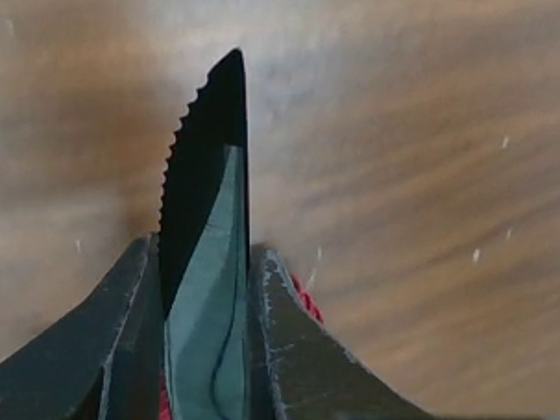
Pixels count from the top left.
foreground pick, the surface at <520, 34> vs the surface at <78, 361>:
surface at <78, 361>
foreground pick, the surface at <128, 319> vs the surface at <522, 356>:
surface at <128, 319>
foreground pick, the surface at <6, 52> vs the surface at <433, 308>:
surface at <6, 52>
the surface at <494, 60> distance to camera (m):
0.19
